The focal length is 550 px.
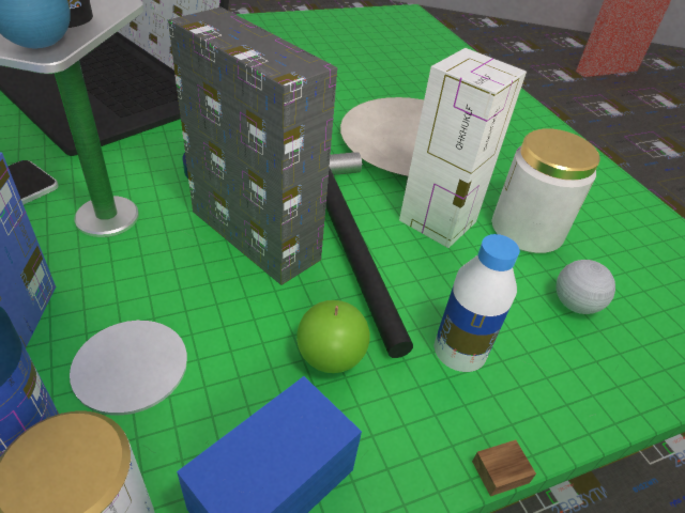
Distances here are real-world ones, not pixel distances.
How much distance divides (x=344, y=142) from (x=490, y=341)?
0.401m

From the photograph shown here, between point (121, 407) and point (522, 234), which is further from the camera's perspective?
point (522, 234)

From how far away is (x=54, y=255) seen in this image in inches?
22.71

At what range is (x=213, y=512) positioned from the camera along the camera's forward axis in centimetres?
34.6

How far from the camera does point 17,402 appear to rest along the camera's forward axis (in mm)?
341

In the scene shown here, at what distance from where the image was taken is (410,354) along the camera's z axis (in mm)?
525

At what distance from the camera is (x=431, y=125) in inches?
22.34

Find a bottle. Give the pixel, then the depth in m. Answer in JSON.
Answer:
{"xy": [477, 305], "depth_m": 0.454}

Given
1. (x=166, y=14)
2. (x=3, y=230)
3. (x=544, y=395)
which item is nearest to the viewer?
(x=3, y=230)

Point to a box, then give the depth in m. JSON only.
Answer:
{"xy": [458, 142], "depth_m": 0.557}

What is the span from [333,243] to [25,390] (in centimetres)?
35.5

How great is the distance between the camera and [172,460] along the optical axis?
43.1 cm

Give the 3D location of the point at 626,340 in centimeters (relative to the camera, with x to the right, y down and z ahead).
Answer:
(29.1, 8.6, 56.2)

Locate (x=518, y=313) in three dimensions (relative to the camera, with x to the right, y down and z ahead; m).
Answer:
(0.184, 0.060, 0.576)

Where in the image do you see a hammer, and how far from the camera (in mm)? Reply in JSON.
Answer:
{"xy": [364, 261], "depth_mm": 575}

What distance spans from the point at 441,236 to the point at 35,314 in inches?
16.74

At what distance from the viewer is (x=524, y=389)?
1.666 ft

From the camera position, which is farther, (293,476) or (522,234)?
(522,234)

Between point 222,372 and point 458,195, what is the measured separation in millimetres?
304

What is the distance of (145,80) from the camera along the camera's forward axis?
2.748ft

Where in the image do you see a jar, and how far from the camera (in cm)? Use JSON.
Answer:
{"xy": [545, 189], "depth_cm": 58.2}
